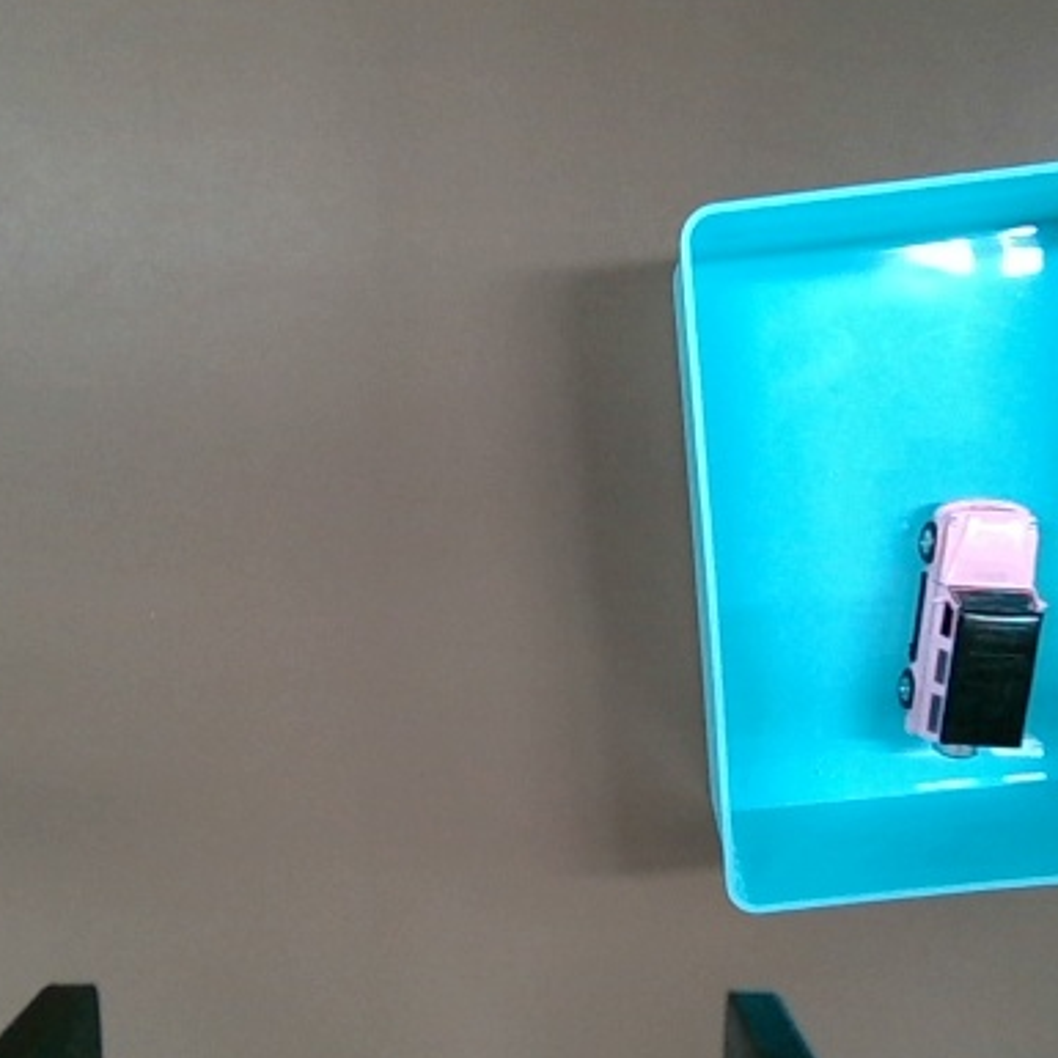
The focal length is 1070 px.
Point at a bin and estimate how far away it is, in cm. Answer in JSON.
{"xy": [982, 858], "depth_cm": 51.7}
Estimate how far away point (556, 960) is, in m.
0.624
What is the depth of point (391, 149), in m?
0.532
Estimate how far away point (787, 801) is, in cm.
59.6
